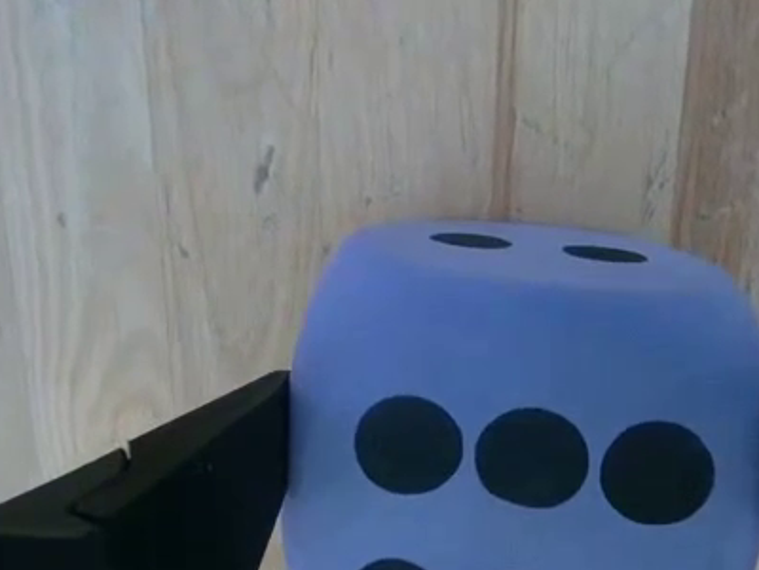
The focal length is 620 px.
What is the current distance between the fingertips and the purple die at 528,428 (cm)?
2.0 cm, roughly.
